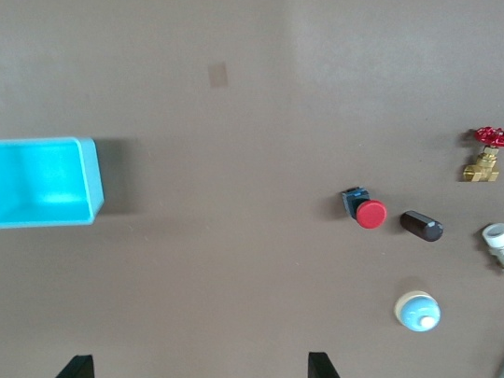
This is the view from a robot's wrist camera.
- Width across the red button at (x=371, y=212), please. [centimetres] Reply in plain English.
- The real width of the red button at (x=371, y=212) is roughly 3.9 cm.
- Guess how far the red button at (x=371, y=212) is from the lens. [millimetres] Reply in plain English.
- In camera coordinates, the red button at (x=371, y=212) has a depth of 458 mm.
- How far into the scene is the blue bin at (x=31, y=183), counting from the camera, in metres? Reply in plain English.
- The blue bin at (x=31, y=183) is at a depth of 0.519 m.
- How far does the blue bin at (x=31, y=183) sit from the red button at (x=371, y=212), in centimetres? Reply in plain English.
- The distance of the red button at (x=371, y=212) from the blue bin at (x=31, y=183) is about 47.1 cm.
